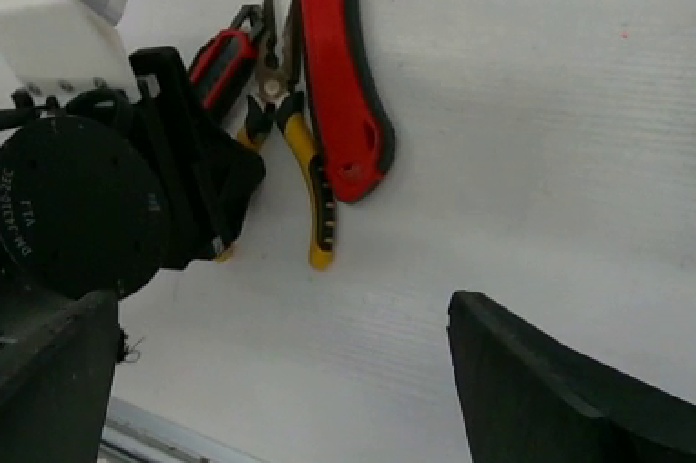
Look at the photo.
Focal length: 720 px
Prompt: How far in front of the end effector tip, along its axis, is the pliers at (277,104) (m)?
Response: about 0.219m

